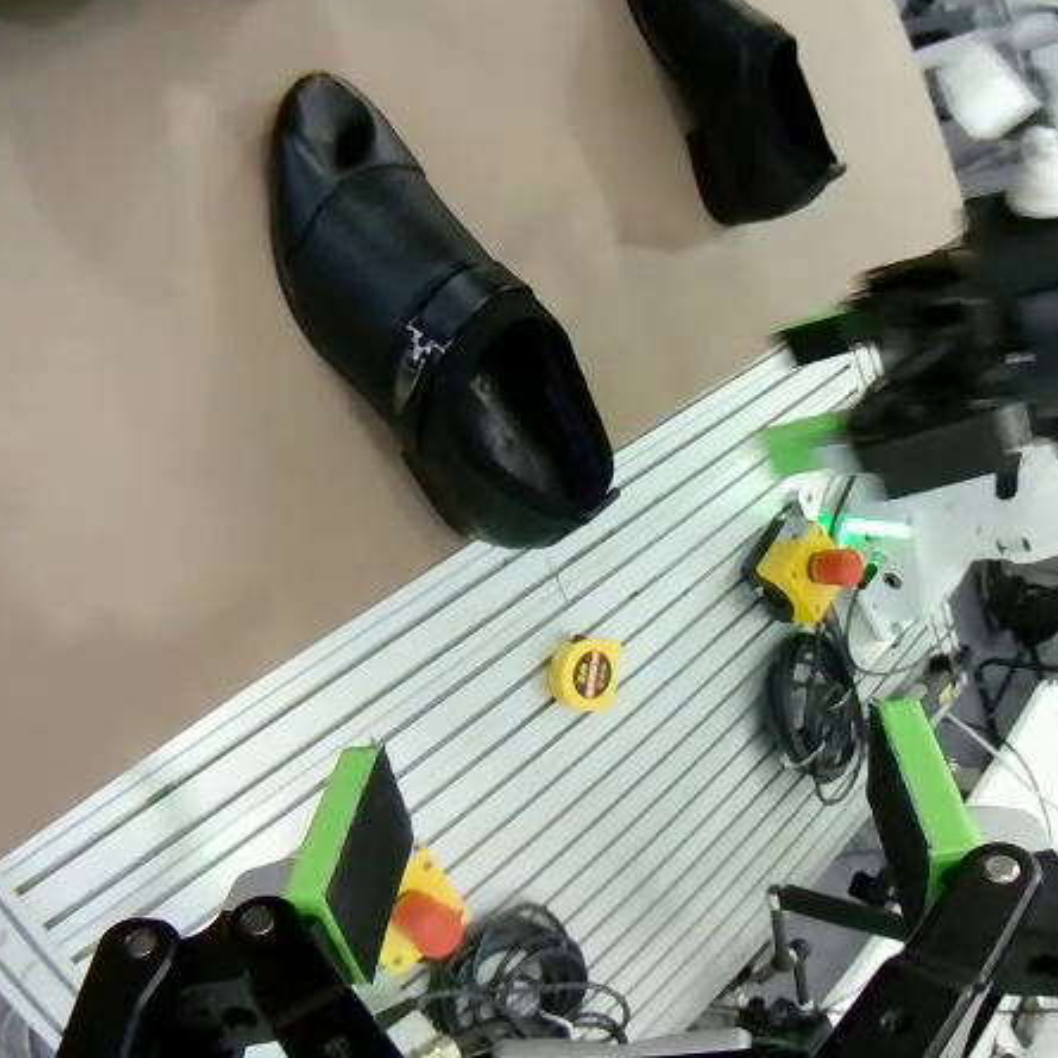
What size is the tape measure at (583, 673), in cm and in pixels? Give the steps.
Physical span ≈ 5.6 cm
Endpoints: (578, 709), (588, 641)
Span in pixels = √((588 - 578)² + (709 - 641)²) = 69 px
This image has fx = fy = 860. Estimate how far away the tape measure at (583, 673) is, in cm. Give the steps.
Distance = focal length · physical span / span in pixels = 860 · 5.6 / 69 = 69.8 cm
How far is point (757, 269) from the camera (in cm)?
65.4
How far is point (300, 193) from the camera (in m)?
0.39
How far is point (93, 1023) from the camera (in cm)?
7.2
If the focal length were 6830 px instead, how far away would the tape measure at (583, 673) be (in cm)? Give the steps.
Distance = focal length · physical span / span in pixels = 6830 · 5.6 / 69 = 554.3 cm
